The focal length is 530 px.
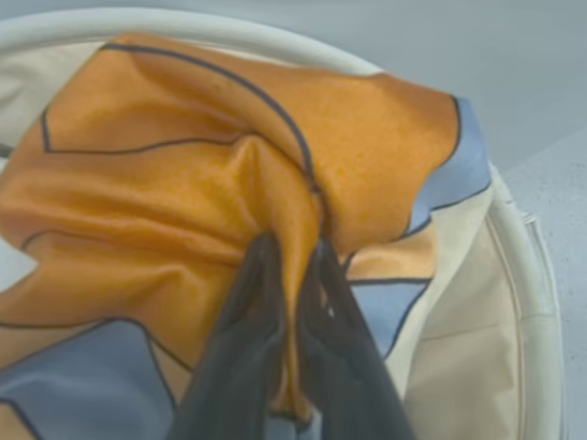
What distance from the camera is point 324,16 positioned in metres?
0.251

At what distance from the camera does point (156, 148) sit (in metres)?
0.111

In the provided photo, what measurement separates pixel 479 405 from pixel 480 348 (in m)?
0.027

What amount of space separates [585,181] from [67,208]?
2.004ft

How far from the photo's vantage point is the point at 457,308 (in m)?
0.285

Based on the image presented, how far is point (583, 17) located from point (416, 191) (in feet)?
0.688

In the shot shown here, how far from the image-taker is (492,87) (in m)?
0.314

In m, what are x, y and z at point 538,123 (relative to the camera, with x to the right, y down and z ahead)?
(0.172, -0.067, 0.362)

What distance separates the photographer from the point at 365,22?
0.837 feet

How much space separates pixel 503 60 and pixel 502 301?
13.2cm

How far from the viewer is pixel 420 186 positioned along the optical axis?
106 mm

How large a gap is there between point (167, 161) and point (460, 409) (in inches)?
8.53

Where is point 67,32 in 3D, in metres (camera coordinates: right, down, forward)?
(-0.100, -0.083, 0.231)

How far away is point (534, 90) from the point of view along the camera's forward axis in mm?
318

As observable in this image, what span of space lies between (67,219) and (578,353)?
21.23 inches

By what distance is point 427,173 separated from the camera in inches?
4.22

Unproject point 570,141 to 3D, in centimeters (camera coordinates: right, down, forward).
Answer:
(32.0, -9.1, 59.6)

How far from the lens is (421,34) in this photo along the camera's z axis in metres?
0.265
